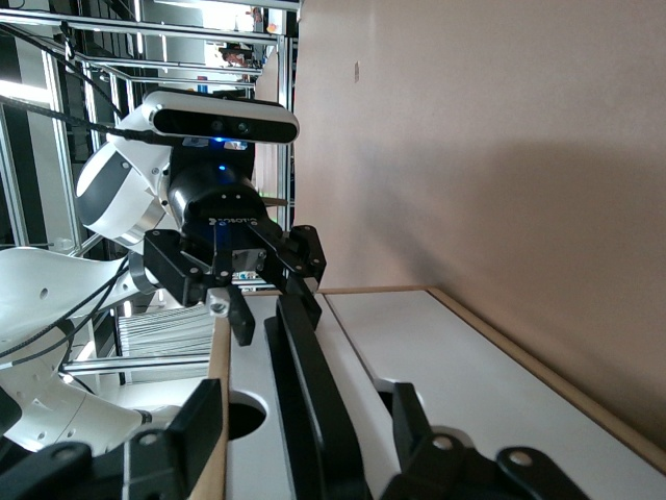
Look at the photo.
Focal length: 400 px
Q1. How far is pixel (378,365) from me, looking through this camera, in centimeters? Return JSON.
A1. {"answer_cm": 24.9}

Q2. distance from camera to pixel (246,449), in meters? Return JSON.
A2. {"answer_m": 0.169}

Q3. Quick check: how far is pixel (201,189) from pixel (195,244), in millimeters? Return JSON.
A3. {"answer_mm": 40}

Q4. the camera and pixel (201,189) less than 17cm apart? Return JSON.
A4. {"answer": false}

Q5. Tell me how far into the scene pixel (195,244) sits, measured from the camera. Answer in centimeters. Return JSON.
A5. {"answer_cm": 29.2}

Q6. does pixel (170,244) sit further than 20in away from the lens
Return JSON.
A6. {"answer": false}

